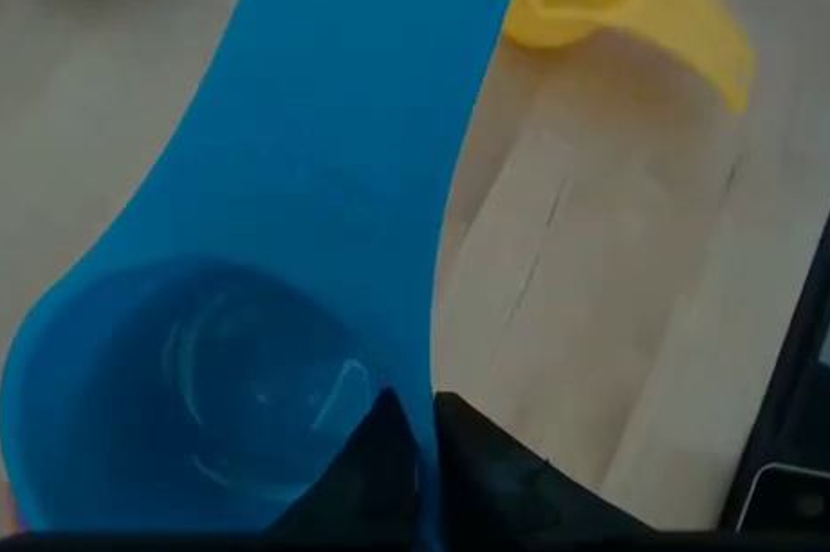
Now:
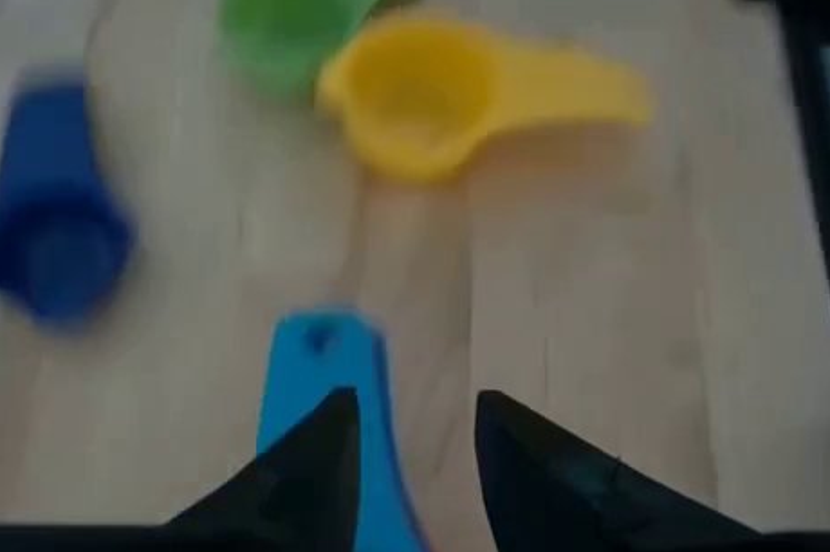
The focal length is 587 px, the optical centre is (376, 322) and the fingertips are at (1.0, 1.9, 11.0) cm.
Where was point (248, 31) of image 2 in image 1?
out of view
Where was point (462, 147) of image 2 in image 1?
[577, 26]
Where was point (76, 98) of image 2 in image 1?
out of view
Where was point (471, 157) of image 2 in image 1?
[578, 43]
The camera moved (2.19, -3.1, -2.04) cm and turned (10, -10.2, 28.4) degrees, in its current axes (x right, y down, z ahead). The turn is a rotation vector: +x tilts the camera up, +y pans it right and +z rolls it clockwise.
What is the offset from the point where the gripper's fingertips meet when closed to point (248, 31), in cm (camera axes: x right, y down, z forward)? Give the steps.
In image 1: out of view, so can't triangulate
Depth: about 25.5 cm
Right of the camera: about -5.6 cm
Down from the camera: about -12.8 cm
From the fingertips = (right, down, depth) - fingertips = (-5.6, -12.8, 25.5) - (1.0, 1.9, 11.0) = (-6.6, -14.7, 14.5) cm
Between the fingers? no
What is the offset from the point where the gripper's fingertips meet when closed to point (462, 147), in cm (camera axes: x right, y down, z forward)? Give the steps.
In image 1: (577, 26)
Lens distortion: small
Without the rotation = (577, 26) rotated by (-10, 10.2, -28.4) degrees = (534, 49)
Shift in y = 49 - 147 = -98 px
Pixels from centre = 49 - 322 = -273 px
Depth = (focal length * move down - pixels from centre * move ahead) / shift = (587 * (-3.1) - (-273) * (-2.04)) / (-98) = (-1819.7 - 556.92) / (-98) = -2376.62 / (-98) = 24.3 cm
Right of the camera = (x - centre x) * depth / focal length = (462 - 376) * 24.3 / 587 = 3.6 cm
Down from the camera = (y - centre y) * depth / focal length = (147 - 322) * 24.3 / 587 = -7.2 cm
From the fingertips = (right, down, depth) - fingertips = (3.6, -7.2, 24.3) - (1.0, 1.9, 11.0) = (2.6, -9.1, 13.3) cm
Between the fingers? no
